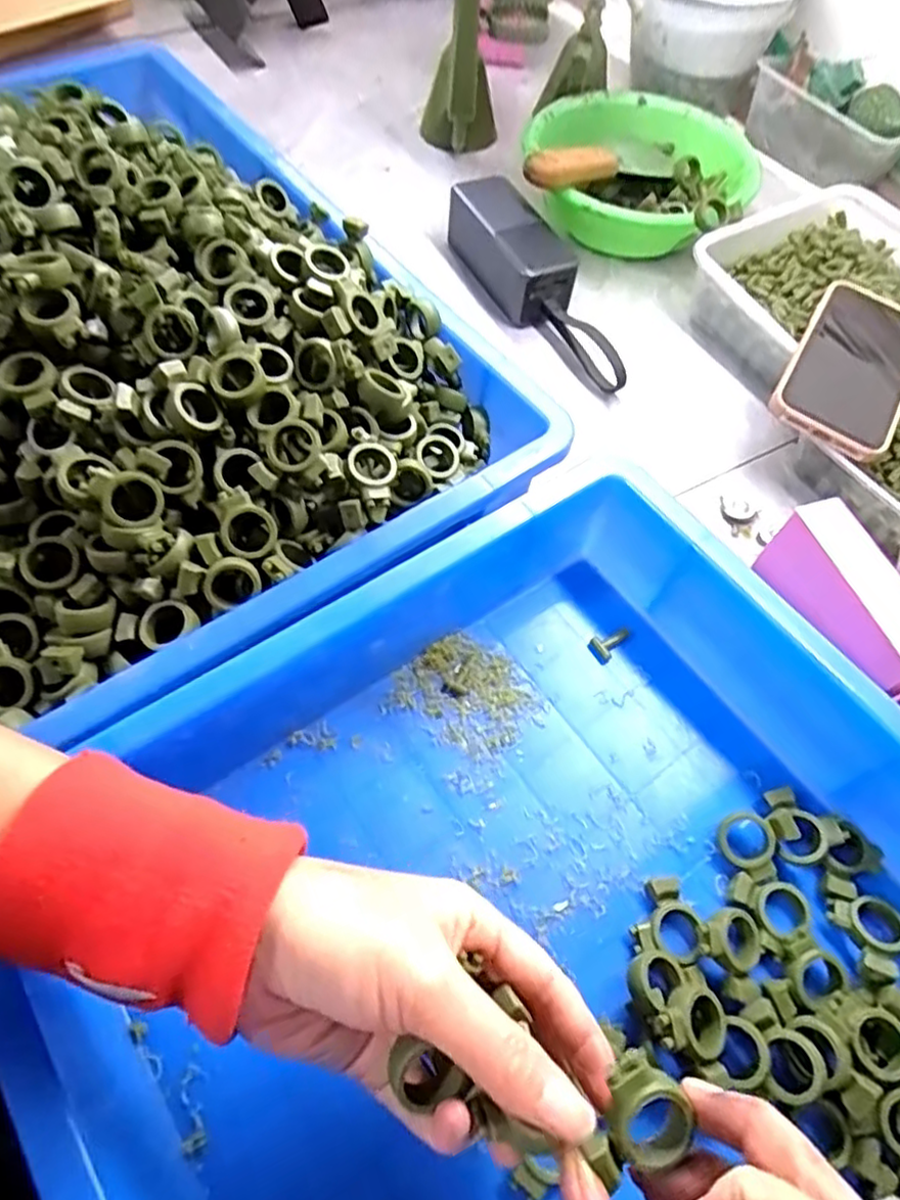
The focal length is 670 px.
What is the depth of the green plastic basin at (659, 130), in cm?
60.5
